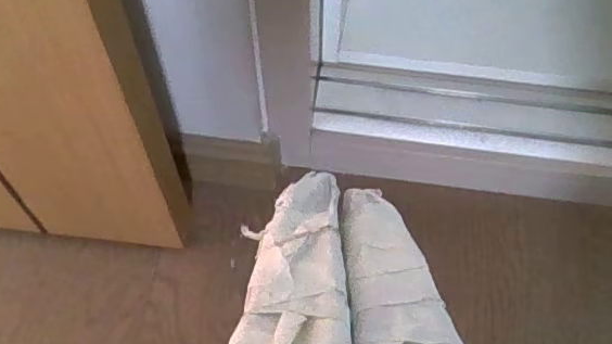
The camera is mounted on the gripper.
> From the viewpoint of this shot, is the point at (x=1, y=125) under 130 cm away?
Yes.
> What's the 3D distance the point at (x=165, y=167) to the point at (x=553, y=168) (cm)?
About 40.5 cm.
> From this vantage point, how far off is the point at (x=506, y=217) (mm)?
About 786 mm.
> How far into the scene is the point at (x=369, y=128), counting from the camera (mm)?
About 757 mm.
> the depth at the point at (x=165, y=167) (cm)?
About 62.7 cm.
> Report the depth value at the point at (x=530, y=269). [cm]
About 75.5 cm.
